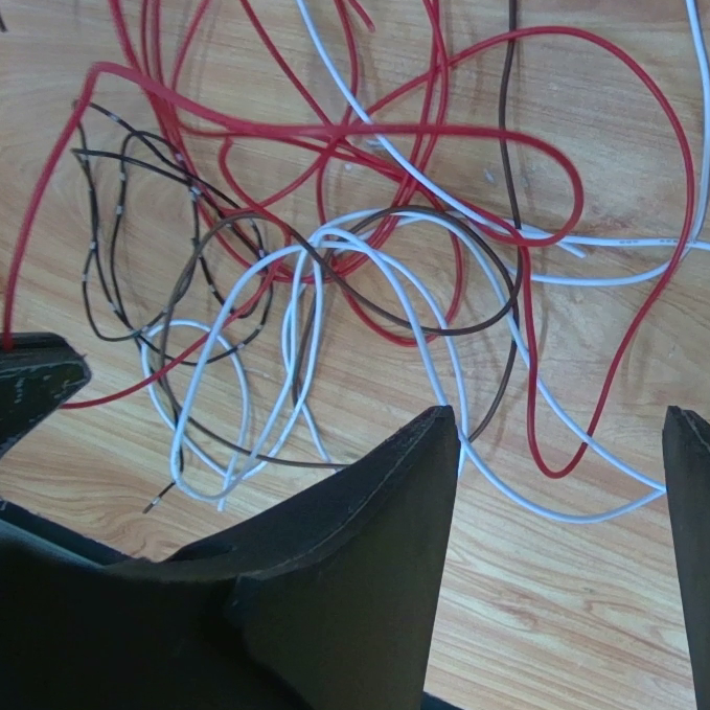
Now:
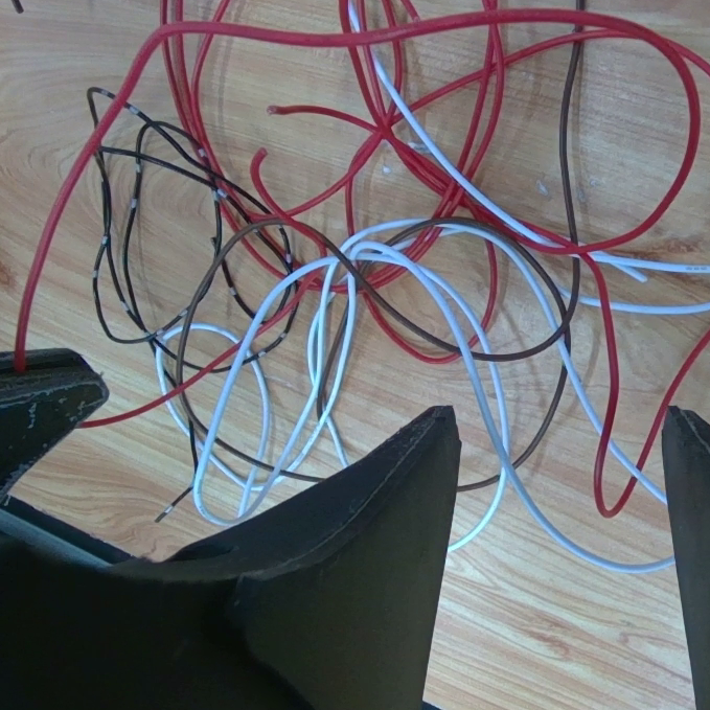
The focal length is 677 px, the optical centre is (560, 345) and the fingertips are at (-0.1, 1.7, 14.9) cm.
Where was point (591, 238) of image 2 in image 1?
[535, 220]
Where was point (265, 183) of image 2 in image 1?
[238, 183]
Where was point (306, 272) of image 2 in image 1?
[273, 260]
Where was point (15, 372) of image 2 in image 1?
[3, 350]
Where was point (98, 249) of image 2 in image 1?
[87, 254]
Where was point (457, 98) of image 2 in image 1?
[410, 98]
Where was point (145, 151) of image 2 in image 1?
[128, 157]
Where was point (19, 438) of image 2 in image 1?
[7, 412]
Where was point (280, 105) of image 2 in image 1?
[252, 111]
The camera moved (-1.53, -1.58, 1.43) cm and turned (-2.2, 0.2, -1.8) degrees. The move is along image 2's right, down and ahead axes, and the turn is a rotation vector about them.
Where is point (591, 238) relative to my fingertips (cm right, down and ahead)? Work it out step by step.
Same point in image 1: (535, 220)
Lens distortion: small
With the camera's turn undone = (535, 220) rotated by (2.2, -0.2, 1.8) degrees = (537, 192)
Shift in x = 537 − 591 = -54 px
Pixels from centre = 537 − 560 = -23 px
Depth = (focal length × move right − pixels from centre × move ahead) / shift = (677 × (-1.53) − (-23) × 1.43) / (-54) = (-1035.81 − (-32.89)) / (-54) = -1002.92 / (-54) = 18.6 cm
Right of the camera = (x − centre x) × depth / focal length = (591 − 560) × 18.6 / 677 = 0.9 cm
Down from the camera = (y − centre y) × depth / focal length = (238 − 345) × 18.6 / 677 = -2.9 cm
Offset = (right, down, depth) − fingertips = (0.9, -2.9, 18.6) − (-0.1, 1.7, 14.9) = (1.0, -4.6, 3.7) cm
Between the fingers? no
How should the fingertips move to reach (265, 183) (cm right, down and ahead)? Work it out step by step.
Same point in image 1: (238, 183)
Lens distortion: small
With the camera's turn undone = (238, 183) rotated by (2.2, -0.2, 1.8) degrees = (237, 145)
Shift in y = 145 − 183 = -38 px
Pixels from centre = 145 − 345 = -200 px
Depth = (focal length × move down − pixels from centre × move ahead) / shift = (677 × (-1.58) − (-200) × 1.43) / (-38) = (-1069.66 − (-286)) / (-38) = -783.66 / (-38) = 20.6 cm
Right of the camera = (x − centre x) × depth / focal length = (265 − 560) × 20.6 / 677 = -9.0 cm
Down from the camera = (y − centre y) × depth / focal length = (183 − 345) × 20.6 / 677 = -4.9 cm
Offset = (right, down, depth) − fingertips = (-9.0, -4.9, 20.6) − (-0.1, 1.7, 14.9) = (-8.9, -6.6, 5.7) cm
Between the fingers? no
